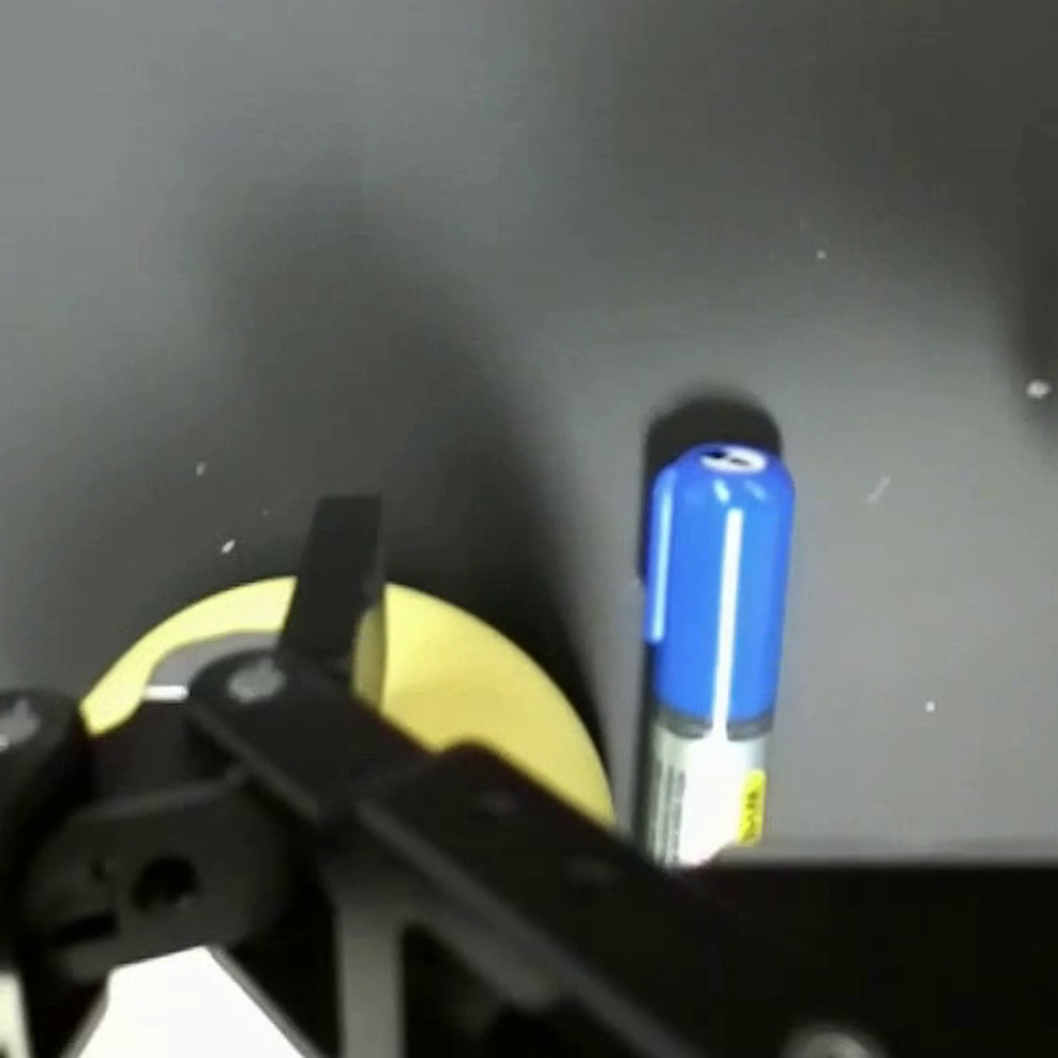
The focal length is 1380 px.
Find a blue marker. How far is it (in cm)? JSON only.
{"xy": [719, 495], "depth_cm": 19.7}
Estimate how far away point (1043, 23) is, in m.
0.18
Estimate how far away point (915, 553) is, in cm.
21.0
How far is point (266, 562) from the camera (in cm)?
21.9
